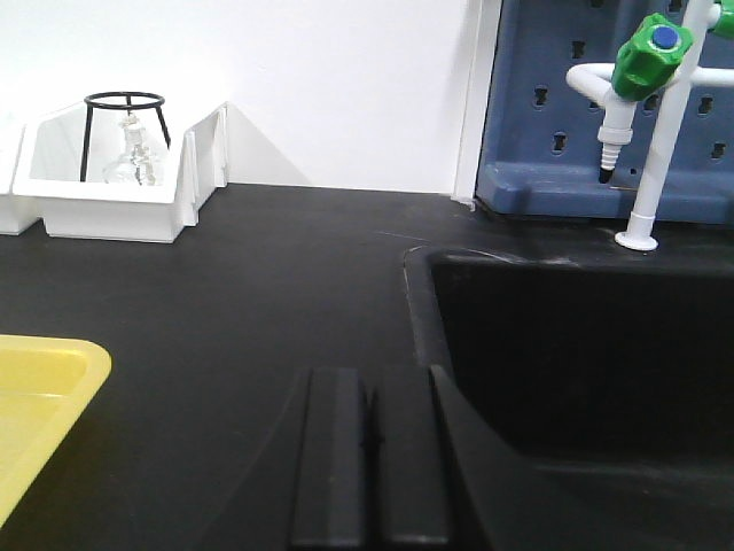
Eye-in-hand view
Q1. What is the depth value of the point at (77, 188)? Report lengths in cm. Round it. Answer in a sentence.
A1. In this image, the depth of the point at (77, 188) is roughly 55 cm.

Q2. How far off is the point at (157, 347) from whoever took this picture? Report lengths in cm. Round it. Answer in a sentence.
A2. Looking through the camera, the point at (157, 347) is about 43 cm away.

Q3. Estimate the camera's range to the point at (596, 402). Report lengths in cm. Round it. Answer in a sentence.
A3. The point at (596, 402) is at a depth of 66 cm.

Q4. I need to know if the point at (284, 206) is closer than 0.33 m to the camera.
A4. no

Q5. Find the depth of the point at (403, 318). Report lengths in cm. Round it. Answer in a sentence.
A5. The point at (403, 318) sits 48 cm from the camera.

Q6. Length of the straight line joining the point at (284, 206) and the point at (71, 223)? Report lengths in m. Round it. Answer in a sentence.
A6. The point at (284, 206) and the point at (71, 223) are 0.24 m apart.

